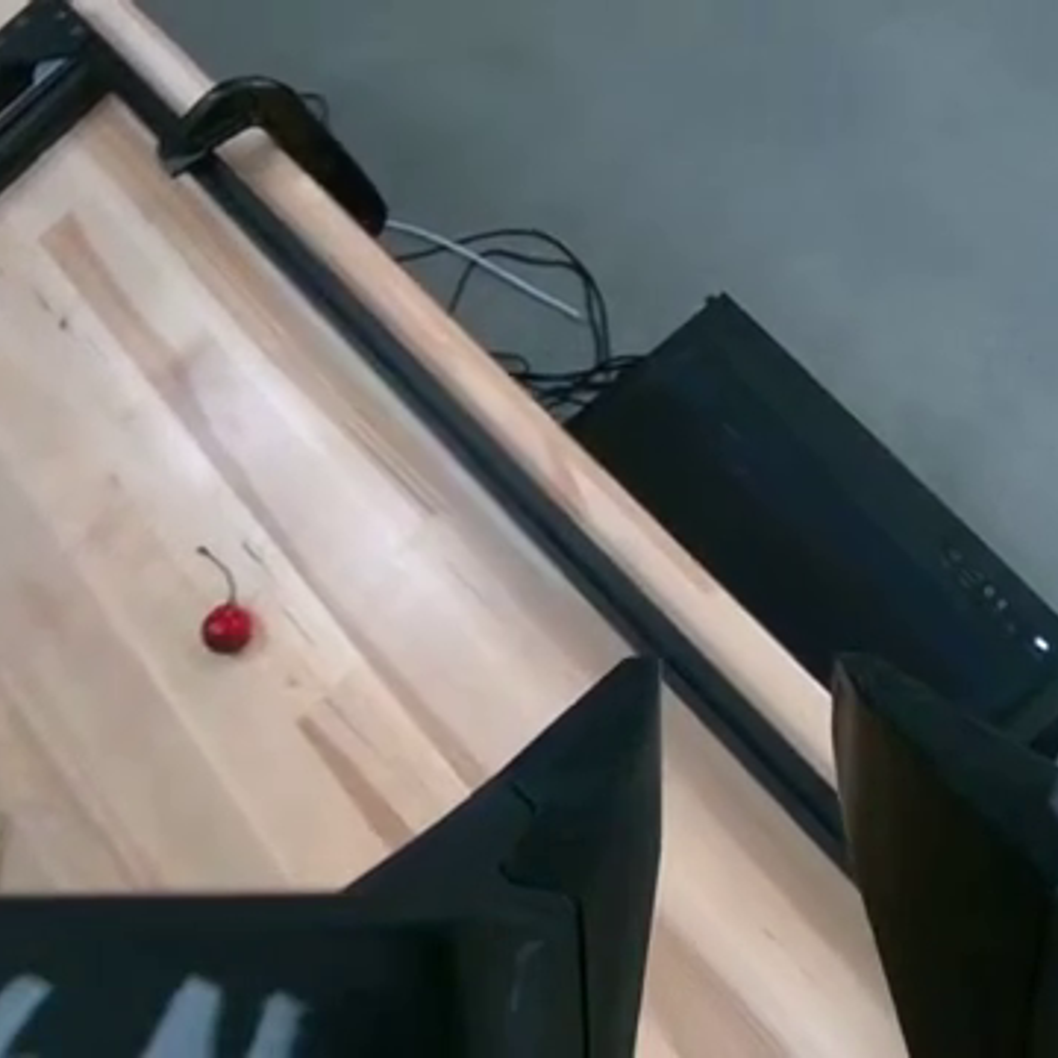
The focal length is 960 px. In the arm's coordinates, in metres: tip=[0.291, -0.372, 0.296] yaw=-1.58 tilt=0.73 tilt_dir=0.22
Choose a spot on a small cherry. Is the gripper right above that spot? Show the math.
Small cherry: pixel (227, 621)
Spot straight below the gripper: (841, 820)
Error right in the image ≈ -0.287 m
Error up in the image ≈ 0.094 m
Image right, in the arm's axes = (cos(yaw), sin(yaw)) = (cos(-1.58), sin(-1.58)) = (-0.009, -1.000)
Image up, in the arm's axes = (-sin(yaw), cos(yaw)) = (1.000, -0.009)
Move = error right × image right + error up × image up = -0.287 × (-0.009, -1.000) + 0.094 × (1.000, -0.009) = (0.097, 0.286) m
Target = tip + move = (0.291, -0.372) + (0.097, 0.286) = (0.388, -0.086) m
Length of the move = √(0.097² + 0.286²) = 0.302 m
Lined up (within 0.02 m)? 0.302 ≥ 0.02, so no
